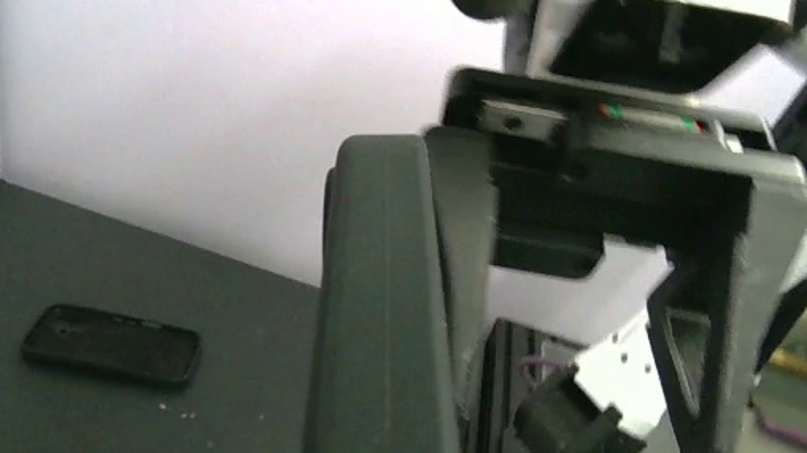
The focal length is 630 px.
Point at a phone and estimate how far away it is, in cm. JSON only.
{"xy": [86, 339], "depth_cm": 58.1}
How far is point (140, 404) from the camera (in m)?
0.539
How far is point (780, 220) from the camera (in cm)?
17.1
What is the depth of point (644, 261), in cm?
74.5
